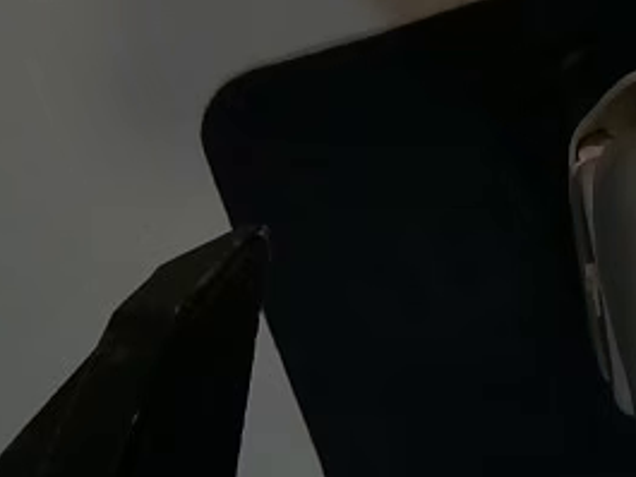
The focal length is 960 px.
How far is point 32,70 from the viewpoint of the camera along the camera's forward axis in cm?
63.3

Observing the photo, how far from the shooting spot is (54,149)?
645 mm

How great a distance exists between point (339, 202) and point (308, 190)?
0.021 meters

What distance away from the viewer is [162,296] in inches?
3.70

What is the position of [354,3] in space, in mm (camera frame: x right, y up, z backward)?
(22, 146, -594)

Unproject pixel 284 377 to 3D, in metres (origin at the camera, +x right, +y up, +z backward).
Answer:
(-0.020, -0.093, -0.671)

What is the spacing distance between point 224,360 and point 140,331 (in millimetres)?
15

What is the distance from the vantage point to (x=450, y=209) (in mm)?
623

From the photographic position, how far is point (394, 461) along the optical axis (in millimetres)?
676

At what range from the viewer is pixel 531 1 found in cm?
57.8

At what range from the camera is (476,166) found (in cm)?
61.3

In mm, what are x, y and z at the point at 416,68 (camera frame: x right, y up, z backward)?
(62, 107, -600)

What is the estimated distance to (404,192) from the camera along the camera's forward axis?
2.049ft

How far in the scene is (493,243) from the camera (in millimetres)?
626
